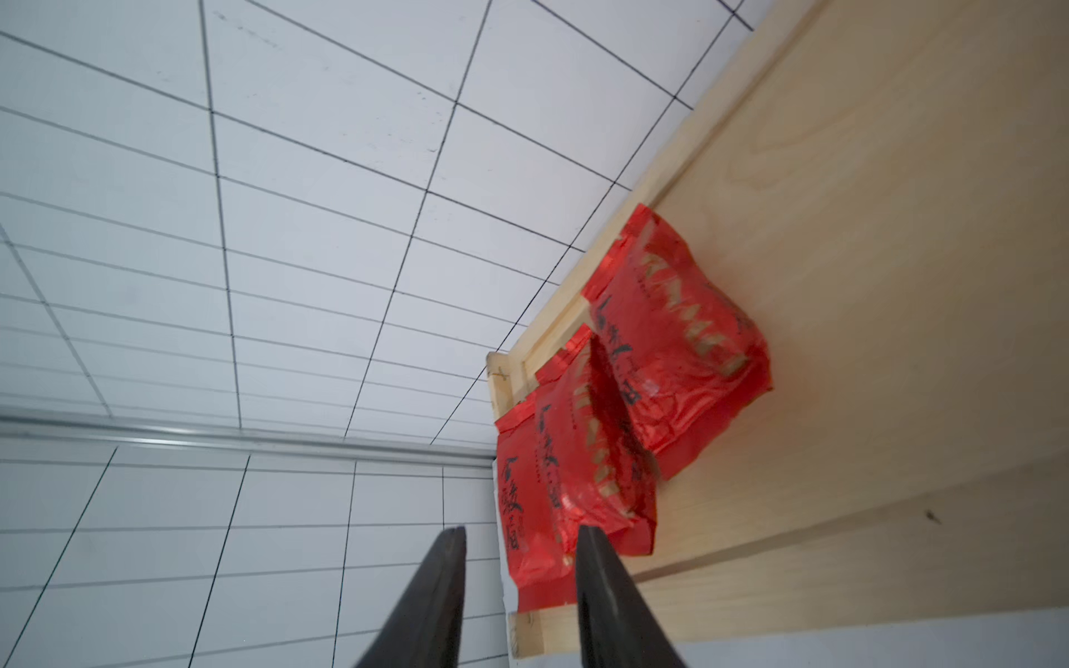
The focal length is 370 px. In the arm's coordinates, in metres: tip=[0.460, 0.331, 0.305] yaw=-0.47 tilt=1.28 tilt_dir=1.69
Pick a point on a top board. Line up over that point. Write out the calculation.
Top board: at (867, 231)
Spot straight below the gripper: (727, 544)
Offset right in the image ≈ 0.066 m
Offset up in the image ≈ 0.078 m
Image right, in the arm's axes = (cos(yaw), sin(yaw)) = (cos(-0.47), sin(-0.47)) = (0.892, -0.453)
Image up, in the arm's axes = (-sin(yaw), cos(yaw)) = (0.453, 0.892)
Move = offset right × image right + offset up × image up = 0.066 × (0.892, -0.453) + 0.078 × (0.453, 0.892) = (0.094, 0.040) m
Target = tip + move = (0.460, 0.331) + (0.094, 0.040) = (0.554, 0.371) m
Distance to move = √(0.094² + 0.040²) = 0.102 m
Lined up before moving (within 0.02 m)? 0.102 ≥ 0.02, so no
